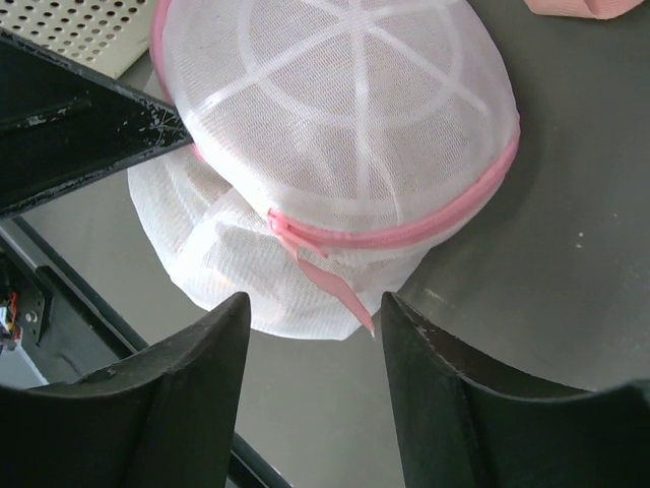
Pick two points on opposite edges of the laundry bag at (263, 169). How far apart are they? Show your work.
Physical span ≈ 17.5 cm
Edges: (132, 169), (507, 169)
Apparent span = 507 - 132 = 375 px
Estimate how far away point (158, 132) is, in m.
0.148
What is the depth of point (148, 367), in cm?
7.9
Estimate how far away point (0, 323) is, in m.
0.508
